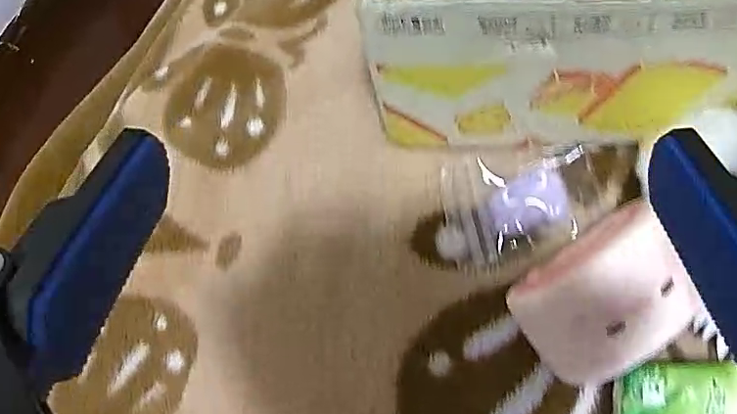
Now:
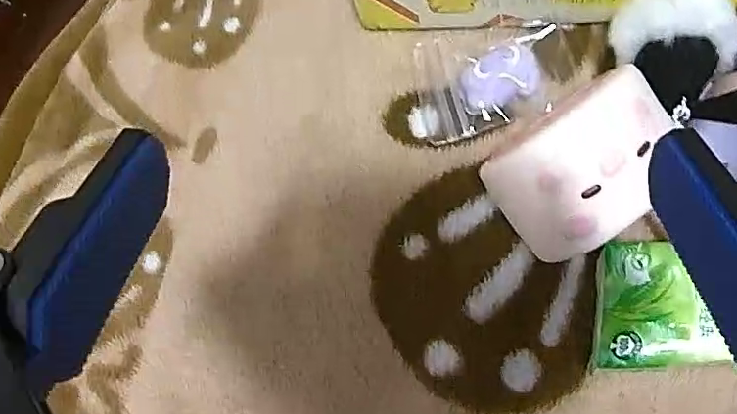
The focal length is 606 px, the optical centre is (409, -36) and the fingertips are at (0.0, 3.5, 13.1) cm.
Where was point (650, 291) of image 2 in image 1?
[665, 412]
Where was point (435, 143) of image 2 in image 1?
[461, 265]
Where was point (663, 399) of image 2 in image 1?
out of view
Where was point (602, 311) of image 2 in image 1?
out of view
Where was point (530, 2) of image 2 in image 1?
[560, 127]
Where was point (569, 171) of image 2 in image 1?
[594, 307]
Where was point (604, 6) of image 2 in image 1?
[632, 132]
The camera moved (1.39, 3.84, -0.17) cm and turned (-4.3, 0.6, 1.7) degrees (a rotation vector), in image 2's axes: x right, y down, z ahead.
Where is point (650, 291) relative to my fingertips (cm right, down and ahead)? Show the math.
Match in image 1: (665, 412)
Lens distortion: too large to triangulate
Depth ~ 19.2 cm
Right of the camera ~ 9.1 cm
Down from the camera ~ 12.4 cm
Offset = (right, down, depth) - fingertips = (9.1, 12.4, 19.2) - (0.0, 3.5, 13.1) = (9.1, 8.9, 6.1) cm
Is that point where the fingertips would close? no
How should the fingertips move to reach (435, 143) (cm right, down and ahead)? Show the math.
Match in image 1: (461, 265)
Lens distortion: too large to triangulate
Depth ~ 27.1 cm
Right of the camera ~ 1.2 cm
Down from the camera ~ 8.3 cm
Offset = (right, down, depth) - fingertips = (1.2, 8.3, 27.1) - (0.0, 3.5, 13.1) = (1.2, 4.8, 14.0) cm
Is that point where the fingertips would close? no
